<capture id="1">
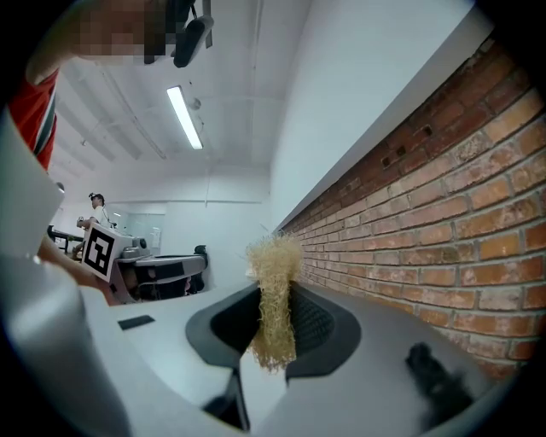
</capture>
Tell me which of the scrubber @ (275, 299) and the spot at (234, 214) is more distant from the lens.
the spot at (234, 214)
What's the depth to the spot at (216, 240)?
about 2.53 m
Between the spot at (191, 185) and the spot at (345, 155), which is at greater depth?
the spot at (191, 185)
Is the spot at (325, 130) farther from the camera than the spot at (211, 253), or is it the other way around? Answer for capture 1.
the spot at (211, 253)
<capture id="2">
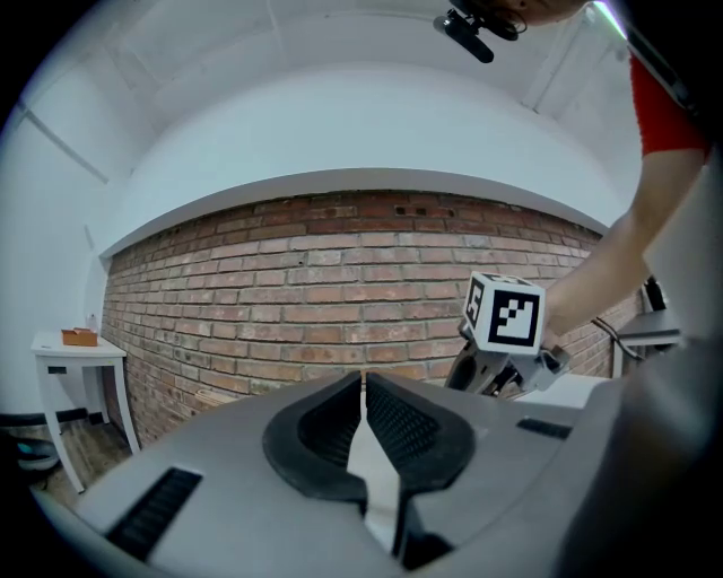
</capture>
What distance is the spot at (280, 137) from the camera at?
about 0.50 m
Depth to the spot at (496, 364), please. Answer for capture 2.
about 0.14 m
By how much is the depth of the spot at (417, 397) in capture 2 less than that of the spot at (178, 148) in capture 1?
2.54 m
